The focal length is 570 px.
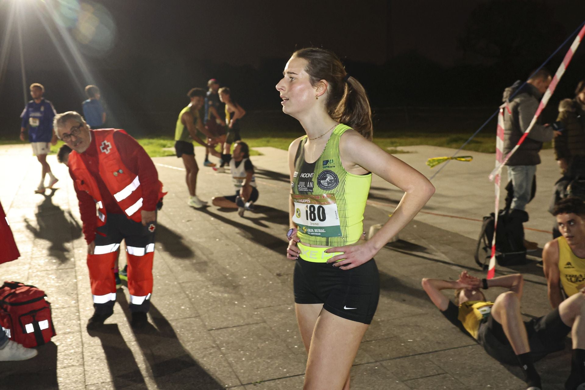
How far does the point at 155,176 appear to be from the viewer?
475 cm

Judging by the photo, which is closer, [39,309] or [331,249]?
[331,249]

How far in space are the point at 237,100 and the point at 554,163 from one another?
34.0 m

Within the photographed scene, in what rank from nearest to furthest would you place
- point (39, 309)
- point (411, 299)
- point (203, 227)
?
point (39, 309), point (411, 299), point (203, 227)

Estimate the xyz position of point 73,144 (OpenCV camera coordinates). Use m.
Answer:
(-1.70, -0.39, 4.43)

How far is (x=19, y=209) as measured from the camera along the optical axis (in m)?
9.59

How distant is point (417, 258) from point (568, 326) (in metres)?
2.97

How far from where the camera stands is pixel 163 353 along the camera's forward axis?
427 centimetres

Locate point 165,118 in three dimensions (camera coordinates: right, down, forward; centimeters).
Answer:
(-781, -471, 3509)

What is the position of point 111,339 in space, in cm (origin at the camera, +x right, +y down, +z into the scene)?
(-143, 115, 452)

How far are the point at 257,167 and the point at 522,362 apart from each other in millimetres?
11075

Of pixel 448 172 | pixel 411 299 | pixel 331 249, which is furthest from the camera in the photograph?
pixel 448 172

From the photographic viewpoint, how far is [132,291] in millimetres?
4816

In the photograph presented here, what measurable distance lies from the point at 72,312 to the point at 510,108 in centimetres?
513

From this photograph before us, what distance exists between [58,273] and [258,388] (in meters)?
3.43

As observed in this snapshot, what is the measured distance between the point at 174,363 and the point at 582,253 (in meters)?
3.06

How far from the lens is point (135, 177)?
4688 millimetres

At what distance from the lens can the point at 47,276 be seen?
6.10 metres

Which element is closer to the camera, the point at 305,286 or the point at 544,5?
the point at 305,286

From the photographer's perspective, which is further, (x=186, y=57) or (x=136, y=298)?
(x=186, y=57)

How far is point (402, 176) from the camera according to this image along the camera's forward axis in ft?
7.68

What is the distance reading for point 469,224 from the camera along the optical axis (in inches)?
317

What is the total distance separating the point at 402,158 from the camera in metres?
14.8
